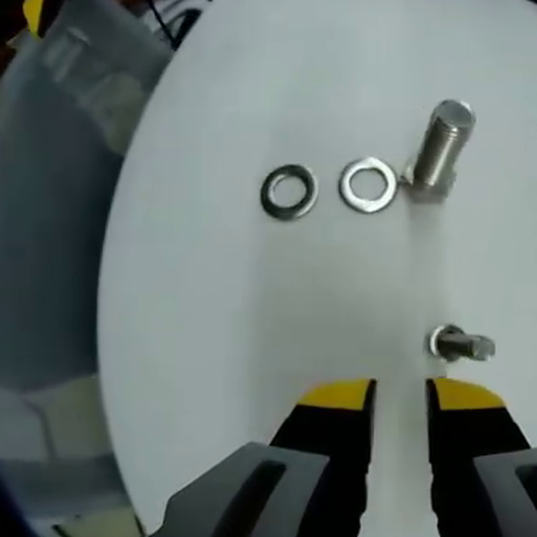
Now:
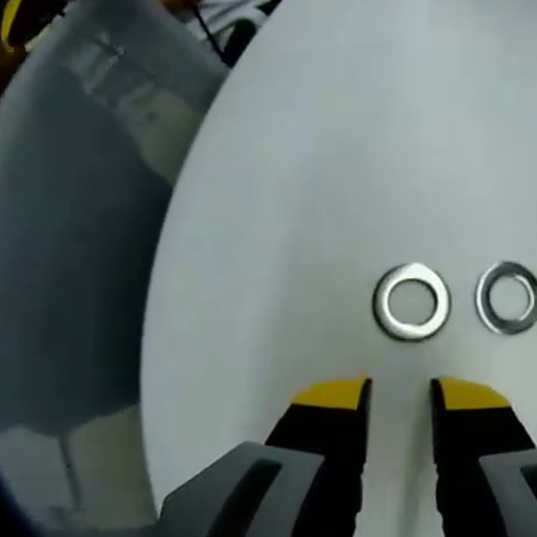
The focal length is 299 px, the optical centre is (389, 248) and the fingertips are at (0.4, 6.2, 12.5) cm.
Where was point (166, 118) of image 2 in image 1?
[125, 101]
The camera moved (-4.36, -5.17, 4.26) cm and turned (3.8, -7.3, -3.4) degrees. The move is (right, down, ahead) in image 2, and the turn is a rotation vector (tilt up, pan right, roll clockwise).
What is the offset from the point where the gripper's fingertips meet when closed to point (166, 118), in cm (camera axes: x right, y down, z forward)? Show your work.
Same point in image 1: (125, 101)
Lens distortion: too large to triangulate
Estimated depth ≈ 16.7 cm
Right of the camera ≈ -17.3 cm
Down from the camera ≈ -10.1 cm
From the fingertips = (right, down, depth) - fingertips = (-17.3, -10.1, 16.7) - (0.4, 6.2, 12.5) = (-17.7, -16.3, 4.2) cm
Between the fingers? no
